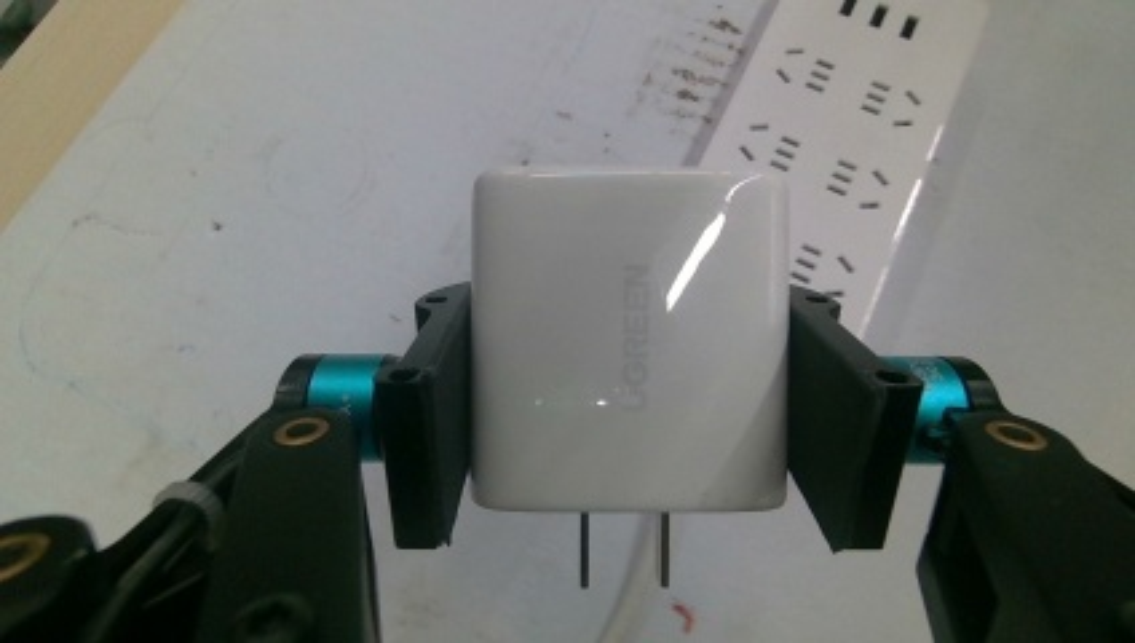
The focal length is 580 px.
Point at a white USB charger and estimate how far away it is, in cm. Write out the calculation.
Location: (633, 258)
Opposite edges: (631, 170), (631, 510)
Size in pixels = 510 - 170 = 340 px
Physical size ≈ 5.4 cm
Depth = focal length × physical size / size in pixels = 580 × 5.4 / 340 = 9.2 cm
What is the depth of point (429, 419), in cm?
7.7
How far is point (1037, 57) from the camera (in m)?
0.293
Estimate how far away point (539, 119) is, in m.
0.290
